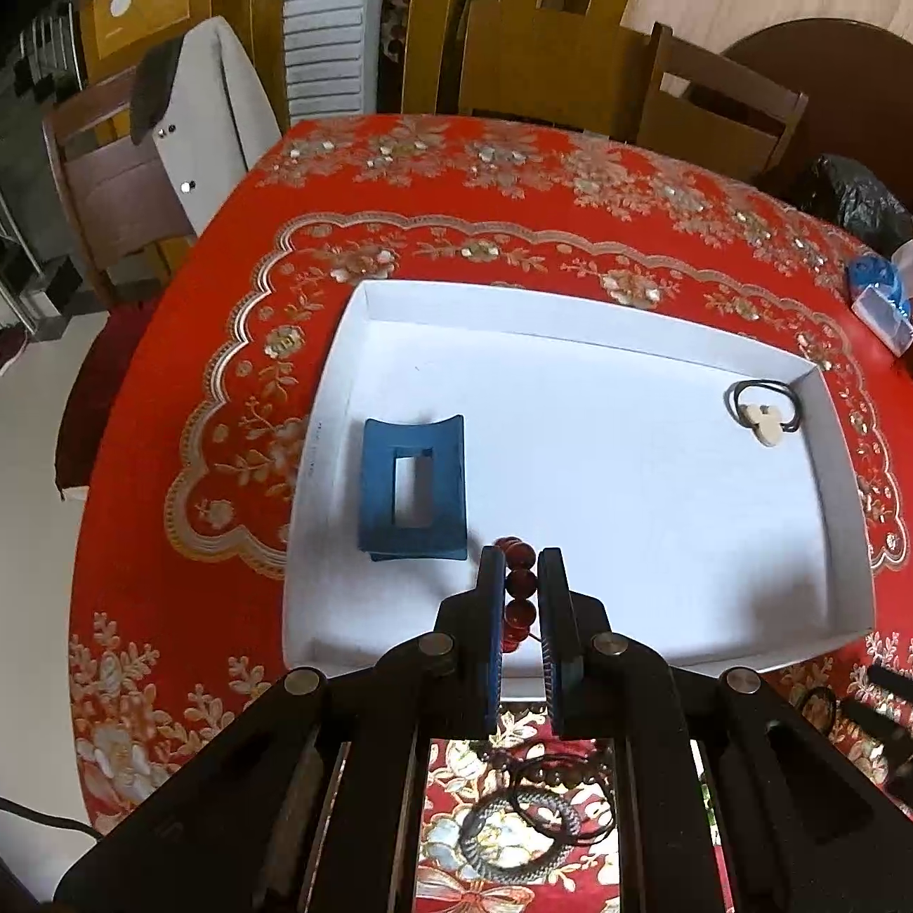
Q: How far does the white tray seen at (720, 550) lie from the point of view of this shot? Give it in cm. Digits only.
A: 23.1
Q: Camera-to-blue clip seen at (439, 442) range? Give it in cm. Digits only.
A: 19.7
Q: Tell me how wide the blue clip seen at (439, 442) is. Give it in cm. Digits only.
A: 4.6
